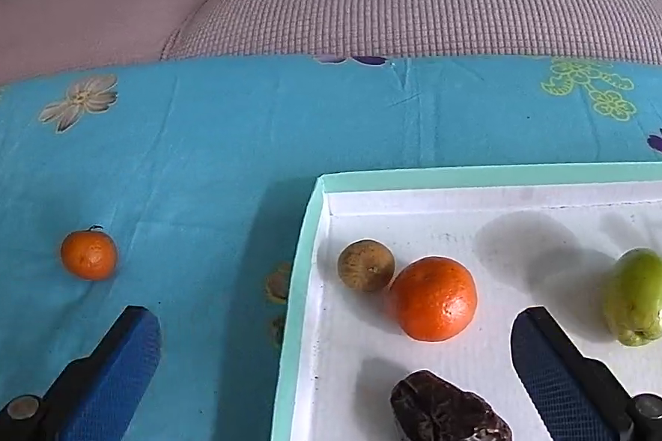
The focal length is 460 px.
Operator: Which direction, as seen by the camera, would carry the green fruit at (640, 303) toward the round brown fruit at (365, 263) rather than away from it: left or right?
Robot: left
Operator: Scanning the photo from its left edge to its right, does the centre come before or after the green fruit at (640, 303)?
Robot: before
